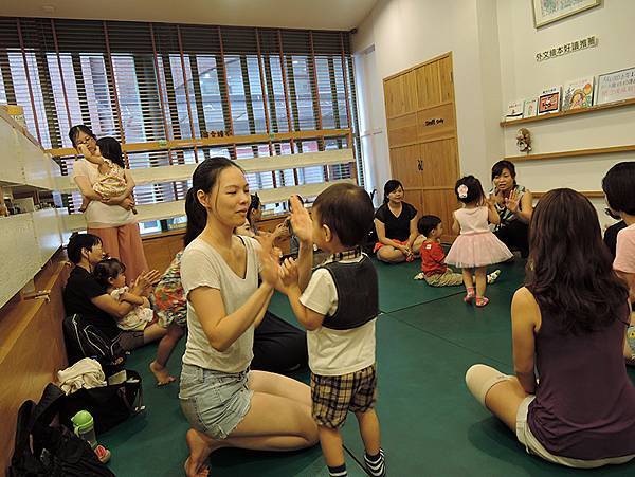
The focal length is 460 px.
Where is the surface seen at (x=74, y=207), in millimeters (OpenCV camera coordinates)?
(-3126, -395, 5922)

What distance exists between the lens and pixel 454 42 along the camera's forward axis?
5.57m

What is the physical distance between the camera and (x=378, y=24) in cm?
689

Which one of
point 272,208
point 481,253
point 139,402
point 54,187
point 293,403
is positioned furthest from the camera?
point 272,208

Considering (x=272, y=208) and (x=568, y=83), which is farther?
(x=272, y=208)

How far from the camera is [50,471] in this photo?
127 centimetres

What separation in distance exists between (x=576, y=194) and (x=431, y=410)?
119 centimetres

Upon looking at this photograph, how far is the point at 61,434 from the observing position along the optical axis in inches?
56.2

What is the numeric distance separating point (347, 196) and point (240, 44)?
242 inches

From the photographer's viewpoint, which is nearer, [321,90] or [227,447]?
[227,447]

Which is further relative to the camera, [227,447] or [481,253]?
[481,253]

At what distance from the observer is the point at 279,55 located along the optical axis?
7117 millimetres

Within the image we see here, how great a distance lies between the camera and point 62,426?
4.94 ft

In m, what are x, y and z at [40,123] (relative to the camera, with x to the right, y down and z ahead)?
(-3.47, -1.45, 5.77)

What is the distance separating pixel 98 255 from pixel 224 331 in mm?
2081

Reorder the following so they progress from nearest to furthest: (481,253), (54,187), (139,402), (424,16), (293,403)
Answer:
(293,403) → (139,402) → (481,253) → (54,187) → (424,16)

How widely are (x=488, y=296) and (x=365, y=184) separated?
4.65 m

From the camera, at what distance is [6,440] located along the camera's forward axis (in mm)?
1407

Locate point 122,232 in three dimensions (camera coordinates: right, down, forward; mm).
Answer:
(-1755, -57, 4137)

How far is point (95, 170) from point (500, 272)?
379 cm

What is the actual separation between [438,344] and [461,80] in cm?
383

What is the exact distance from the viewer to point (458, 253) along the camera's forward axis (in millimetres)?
3816

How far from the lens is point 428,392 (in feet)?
7.66
